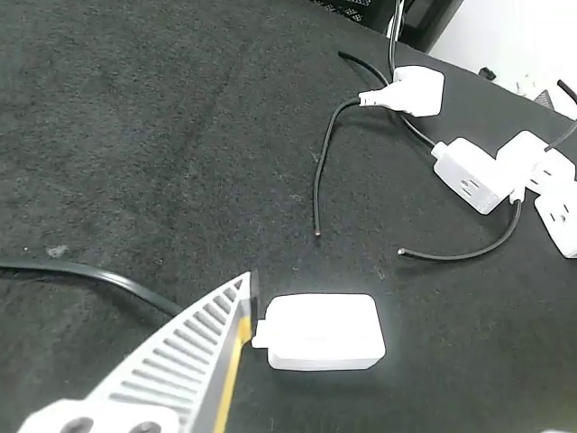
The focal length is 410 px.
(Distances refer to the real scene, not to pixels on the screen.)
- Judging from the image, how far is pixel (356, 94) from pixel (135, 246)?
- 20.6 centimetres
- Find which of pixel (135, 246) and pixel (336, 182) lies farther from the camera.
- Pixel (336, 182)
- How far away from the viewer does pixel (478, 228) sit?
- 27.4 centimetres
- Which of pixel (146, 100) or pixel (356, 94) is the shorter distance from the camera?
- Pixel (146, 100)
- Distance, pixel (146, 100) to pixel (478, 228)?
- 22.7 centimetres
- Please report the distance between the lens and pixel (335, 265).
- 22.3 centimetres
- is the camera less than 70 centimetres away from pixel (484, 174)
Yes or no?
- Yes
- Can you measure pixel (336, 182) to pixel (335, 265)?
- 5.9 centimetres
